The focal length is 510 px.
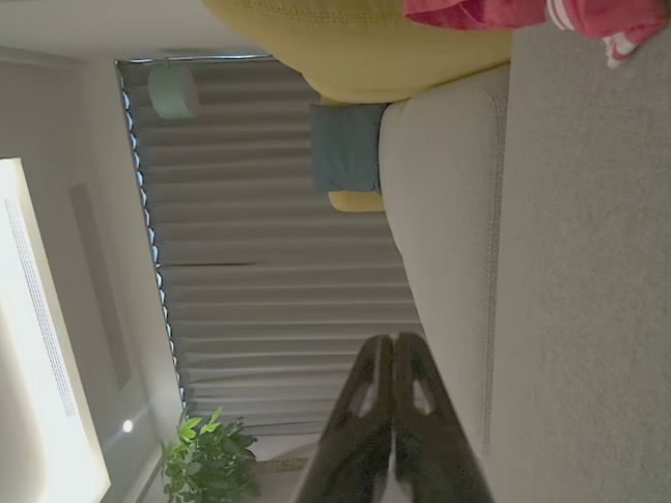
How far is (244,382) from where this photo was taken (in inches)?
170.42

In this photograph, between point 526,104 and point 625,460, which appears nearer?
point 625,460

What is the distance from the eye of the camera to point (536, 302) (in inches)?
11.66

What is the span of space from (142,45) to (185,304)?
1925 millimetres

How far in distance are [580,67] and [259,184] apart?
12.471ft

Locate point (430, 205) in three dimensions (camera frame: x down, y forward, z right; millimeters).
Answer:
(-79, 893, 167)

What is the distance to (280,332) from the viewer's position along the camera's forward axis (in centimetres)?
421.6

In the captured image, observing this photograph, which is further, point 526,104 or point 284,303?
point 284,303

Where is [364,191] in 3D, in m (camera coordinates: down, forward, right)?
(-0.337, 2.947, 0.169)

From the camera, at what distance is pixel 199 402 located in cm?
439.0

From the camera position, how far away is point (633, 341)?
0.190m

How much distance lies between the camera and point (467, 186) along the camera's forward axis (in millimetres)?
659

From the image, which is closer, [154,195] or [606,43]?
[606,43]

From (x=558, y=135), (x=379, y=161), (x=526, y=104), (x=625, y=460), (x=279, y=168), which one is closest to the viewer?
(x=625, y=460)

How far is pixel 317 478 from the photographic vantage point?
6.8 cm

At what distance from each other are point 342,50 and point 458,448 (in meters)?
0.582

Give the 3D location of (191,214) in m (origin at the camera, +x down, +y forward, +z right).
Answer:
(-0.272, 4.048, -1.078)

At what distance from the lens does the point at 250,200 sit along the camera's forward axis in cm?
398.9

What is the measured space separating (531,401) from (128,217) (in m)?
4.090

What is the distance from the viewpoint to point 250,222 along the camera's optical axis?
4.026m

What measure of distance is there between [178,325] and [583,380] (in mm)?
4295

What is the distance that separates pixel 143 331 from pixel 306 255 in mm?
1457

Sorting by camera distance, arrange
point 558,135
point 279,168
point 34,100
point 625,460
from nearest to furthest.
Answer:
point 625,460 < point 558,135 < point 34,100 < point 279,168
